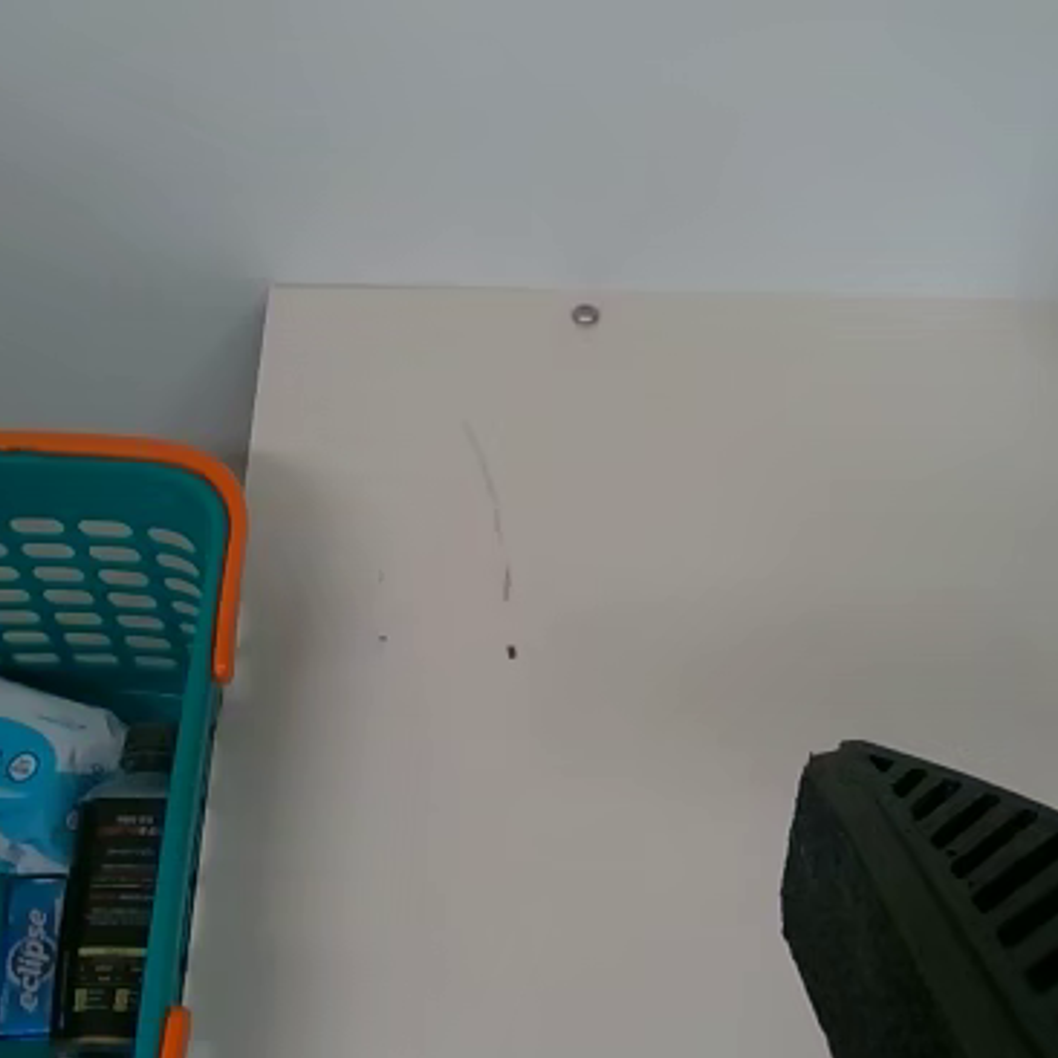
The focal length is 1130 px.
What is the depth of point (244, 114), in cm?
52.3
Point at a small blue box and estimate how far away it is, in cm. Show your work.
Position in the image: (33, 912)
Endpoints: (20, 1035), (35, 877)
Apparent size = √((35 - 20)² + (1035 - 877)²) = 159 px
Physical size ≈ 7.9 cm
Distance from the camera = focal length × physical size / apparent size = 1130 × 7.9 / 159 = 56.1 cm
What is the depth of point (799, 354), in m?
0.59
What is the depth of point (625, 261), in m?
0.59
